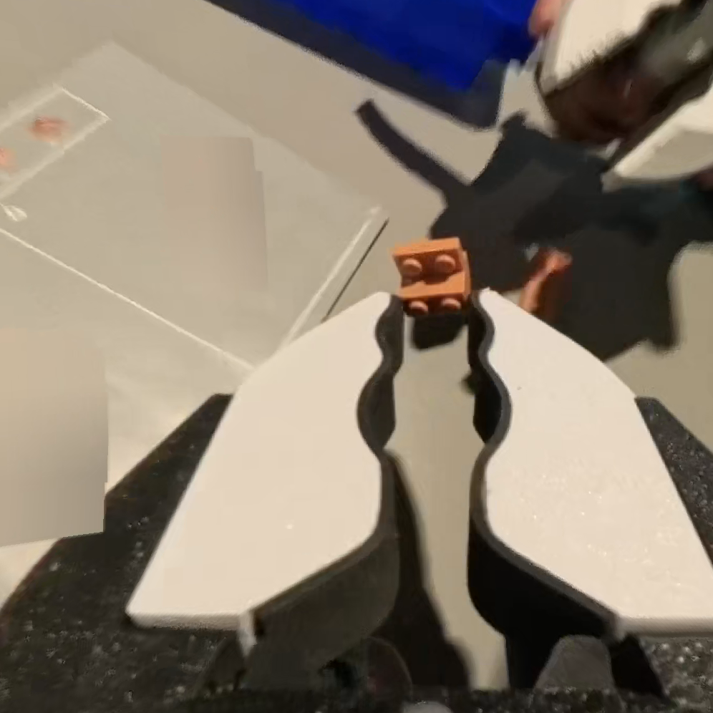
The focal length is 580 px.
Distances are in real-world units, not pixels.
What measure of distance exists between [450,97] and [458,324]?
0.457ft

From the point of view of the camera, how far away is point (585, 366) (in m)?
0.097

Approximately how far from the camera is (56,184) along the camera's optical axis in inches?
7.98

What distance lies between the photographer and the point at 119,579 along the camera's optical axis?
0.071 m

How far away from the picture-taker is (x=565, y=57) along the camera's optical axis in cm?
13.6

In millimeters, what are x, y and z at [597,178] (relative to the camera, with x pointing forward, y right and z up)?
(299, 134, 98)

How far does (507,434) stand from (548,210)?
220 mm

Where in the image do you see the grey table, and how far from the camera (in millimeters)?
[9,17], 233 millimeters

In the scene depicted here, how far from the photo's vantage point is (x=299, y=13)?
28.8 centimetres

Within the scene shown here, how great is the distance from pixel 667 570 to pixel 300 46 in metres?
0.280

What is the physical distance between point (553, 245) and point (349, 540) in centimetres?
22.6

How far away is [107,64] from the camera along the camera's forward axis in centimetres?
23.3

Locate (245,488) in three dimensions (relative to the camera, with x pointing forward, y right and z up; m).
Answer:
(0.080, -0.014, -0.018)

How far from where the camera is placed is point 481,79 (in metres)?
0.310

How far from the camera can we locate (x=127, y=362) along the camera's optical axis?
0.180 metres
